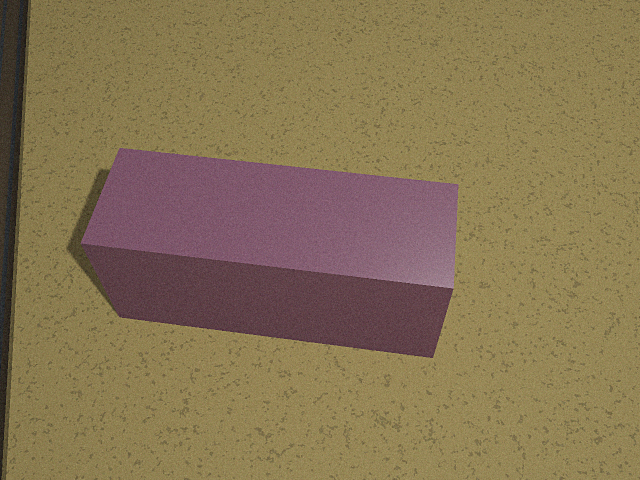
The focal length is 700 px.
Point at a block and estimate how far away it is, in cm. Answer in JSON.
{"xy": [276, 250], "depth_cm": 18.1}
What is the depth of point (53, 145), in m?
0.257
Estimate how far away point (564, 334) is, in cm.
21.2
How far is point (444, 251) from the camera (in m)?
0.180
